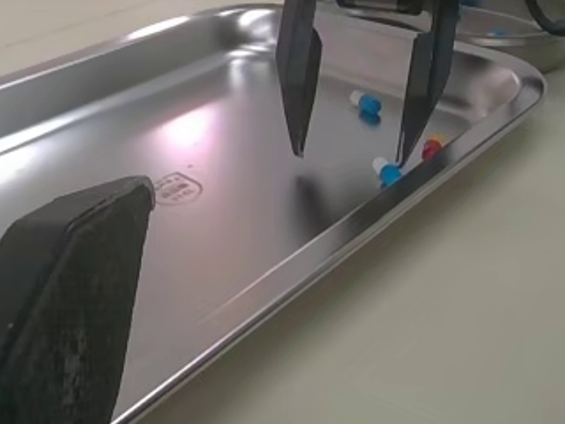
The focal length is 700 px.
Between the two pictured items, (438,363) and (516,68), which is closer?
(438,363)

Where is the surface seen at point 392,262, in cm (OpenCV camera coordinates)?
(4.0, 1.8, 25.2)

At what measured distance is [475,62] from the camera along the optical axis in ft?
1.063

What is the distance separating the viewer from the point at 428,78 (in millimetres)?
265

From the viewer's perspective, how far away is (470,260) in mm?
252

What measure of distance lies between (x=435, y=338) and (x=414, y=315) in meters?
0.012

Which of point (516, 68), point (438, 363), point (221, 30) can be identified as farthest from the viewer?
point (221, 30)

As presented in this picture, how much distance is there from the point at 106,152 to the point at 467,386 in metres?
0.197

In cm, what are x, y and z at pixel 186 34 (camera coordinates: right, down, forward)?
(-5.5, -10.1, 39.3)

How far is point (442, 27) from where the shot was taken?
10.29 inches

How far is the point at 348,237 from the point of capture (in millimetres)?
209

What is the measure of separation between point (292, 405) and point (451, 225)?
4.19 inches

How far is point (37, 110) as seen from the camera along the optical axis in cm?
33.9

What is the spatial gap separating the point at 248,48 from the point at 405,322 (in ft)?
0.756

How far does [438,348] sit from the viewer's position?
21.6cm

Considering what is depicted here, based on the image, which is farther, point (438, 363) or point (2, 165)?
point (2, 165)

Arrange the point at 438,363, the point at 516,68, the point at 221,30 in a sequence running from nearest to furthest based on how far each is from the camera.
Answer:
1. the point at 438,363
2. the point at 516,68
3. the point at 221,30

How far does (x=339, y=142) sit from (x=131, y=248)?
9.26 inches

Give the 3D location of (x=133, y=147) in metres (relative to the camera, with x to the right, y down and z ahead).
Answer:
(-0.069, -0.030, 0.329)

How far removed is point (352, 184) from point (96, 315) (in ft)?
0.724

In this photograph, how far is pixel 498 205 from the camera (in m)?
0.280

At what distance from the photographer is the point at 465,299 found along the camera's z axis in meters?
0.234
